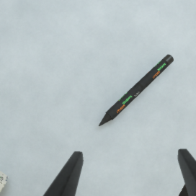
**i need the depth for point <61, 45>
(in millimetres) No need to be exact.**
273 millimeters

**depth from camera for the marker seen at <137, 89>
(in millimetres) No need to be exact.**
281 millimeters

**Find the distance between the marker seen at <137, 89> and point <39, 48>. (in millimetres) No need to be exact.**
128 millimeters

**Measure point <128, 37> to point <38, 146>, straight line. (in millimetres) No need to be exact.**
175 millimeters

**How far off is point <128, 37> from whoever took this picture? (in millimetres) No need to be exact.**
293 millimeters

